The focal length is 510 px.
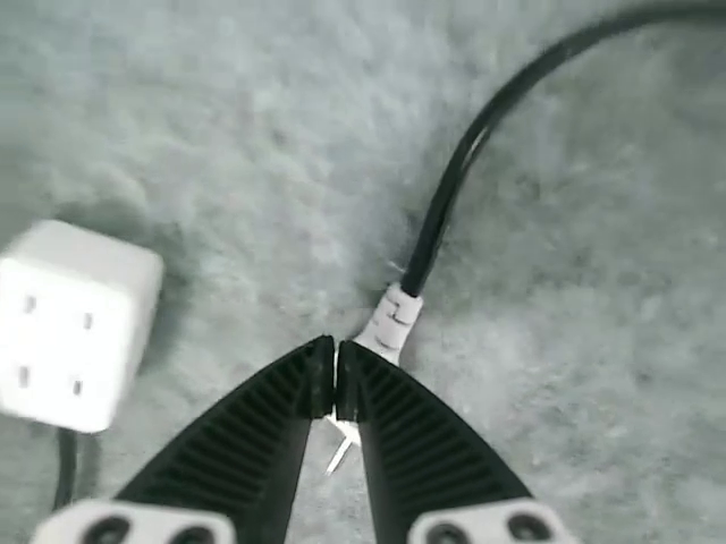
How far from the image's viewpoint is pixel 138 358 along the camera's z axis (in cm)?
14.6

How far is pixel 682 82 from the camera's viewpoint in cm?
10.4

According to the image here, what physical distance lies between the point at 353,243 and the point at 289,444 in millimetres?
50

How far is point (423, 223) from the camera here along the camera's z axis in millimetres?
123

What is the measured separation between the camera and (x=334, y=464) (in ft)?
0.557

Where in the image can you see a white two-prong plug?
(389,320)

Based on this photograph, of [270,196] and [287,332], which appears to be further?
[287,332]

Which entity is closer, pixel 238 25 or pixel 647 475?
pixel 238 25

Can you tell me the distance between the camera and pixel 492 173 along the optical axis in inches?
4.57

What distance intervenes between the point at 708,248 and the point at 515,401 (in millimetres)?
64

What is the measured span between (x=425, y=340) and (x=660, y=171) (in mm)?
69

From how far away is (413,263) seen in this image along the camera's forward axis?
12.7 cm

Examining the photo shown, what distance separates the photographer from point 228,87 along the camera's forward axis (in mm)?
109

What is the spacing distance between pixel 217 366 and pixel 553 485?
0.115 m

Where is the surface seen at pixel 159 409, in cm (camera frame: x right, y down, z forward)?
(-6.2, 4.5, 16.1)

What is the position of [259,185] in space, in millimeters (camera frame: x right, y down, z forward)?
(-23, -19, 120)

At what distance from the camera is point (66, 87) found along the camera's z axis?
0.361ft

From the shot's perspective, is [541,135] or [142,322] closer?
[541,135]
